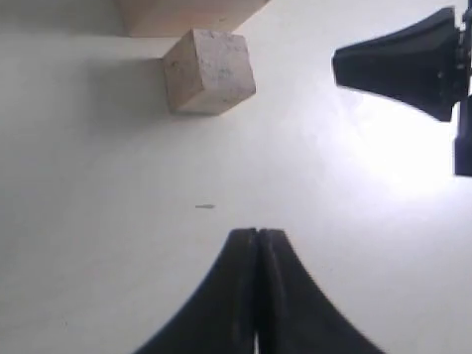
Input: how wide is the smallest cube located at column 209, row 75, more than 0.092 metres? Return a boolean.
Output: false
